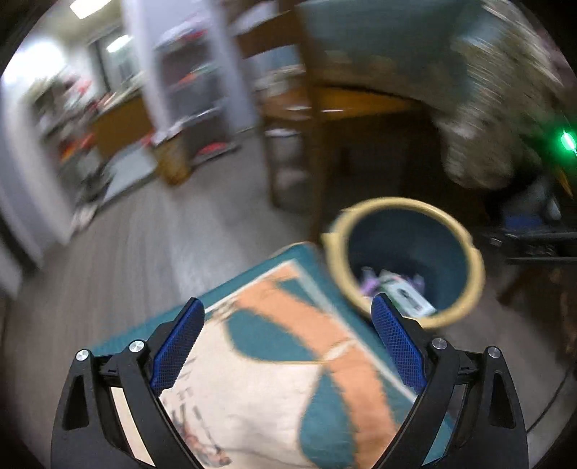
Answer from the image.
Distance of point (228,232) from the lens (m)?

0.800 m

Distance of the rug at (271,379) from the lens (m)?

0.237 m

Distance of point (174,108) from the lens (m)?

1.094 m

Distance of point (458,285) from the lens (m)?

0.301 m

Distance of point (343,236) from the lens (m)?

0.344 m

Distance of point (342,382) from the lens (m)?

0.219 m

